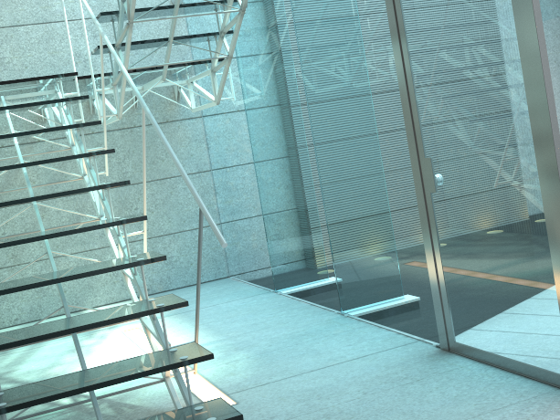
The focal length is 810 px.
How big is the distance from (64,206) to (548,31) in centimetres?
445

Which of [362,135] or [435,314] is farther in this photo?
[362,135]

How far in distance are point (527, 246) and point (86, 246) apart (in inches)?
142

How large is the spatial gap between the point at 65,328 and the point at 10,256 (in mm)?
2728

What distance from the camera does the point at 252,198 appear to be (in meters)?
5.27

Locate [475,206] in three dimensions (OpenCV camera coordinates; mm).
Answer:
(724, -13, 3030)

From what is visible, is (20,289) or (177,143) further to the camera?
(177,143)

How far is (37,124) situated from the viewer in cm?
517

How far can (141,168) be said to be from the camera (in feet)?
19.0

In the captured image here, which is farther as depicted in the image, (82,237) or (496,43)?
(82,237)

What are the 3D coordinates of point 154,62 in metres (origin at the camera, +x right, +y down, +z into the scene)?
(-0.91, -1.07, 5.81)

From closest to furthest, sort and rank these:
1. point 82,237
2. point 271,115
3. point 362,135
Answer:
point 362,135 → point 271,115 → point 82,237

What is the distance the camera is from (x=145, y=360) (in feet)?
9.68

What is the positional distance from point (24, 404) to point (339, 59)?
2084 millimetres

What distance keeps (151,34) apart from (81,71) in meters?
0.58

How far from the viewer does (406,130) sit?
335cm

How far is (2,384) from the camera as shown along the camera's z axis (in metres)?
4.00

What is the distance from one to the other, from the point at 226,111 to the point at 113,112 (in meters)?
0.85

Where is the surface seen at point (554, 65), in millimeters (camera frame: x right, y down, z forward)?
(2420, -1281, 7171)

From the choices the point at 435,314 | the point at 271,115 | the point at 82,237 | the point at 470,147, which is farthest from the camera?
the point at 82,237

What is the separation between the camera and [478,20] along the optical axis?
280 centimetres

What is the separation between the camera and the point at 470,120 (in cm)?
295

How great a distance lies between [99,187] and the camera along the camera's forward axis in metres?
3.65
